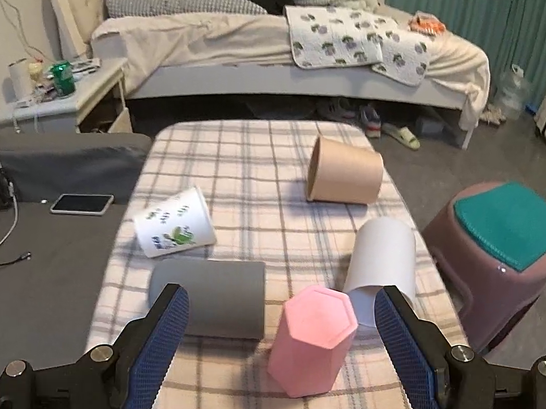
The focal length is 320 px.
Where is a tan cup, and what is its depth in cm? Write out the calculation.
Location: (345, 171)
Edge pixels: (338, 203), (352, 145)
Size in the image = √((352 - 338)² + (203 - 145)²) = 60 px
Actual size ≈ 7.9 cm
Depth = focal length × actual size / size in the image = 320 × 7.9 / 60 = 42.1 cm
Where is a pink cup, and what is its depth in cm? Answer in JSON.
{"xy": [312, 340], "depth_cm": 19.6}
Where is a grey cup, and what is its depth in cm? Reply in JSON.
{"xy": [212, 304], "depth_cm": 24.9}
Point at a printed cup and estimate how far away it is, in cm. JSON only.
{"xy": [176, 223], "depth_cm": 32.5}
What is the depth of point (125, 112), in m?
1.239
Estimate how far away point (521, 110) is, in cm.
219.5
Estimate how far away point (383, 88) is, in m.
1.395
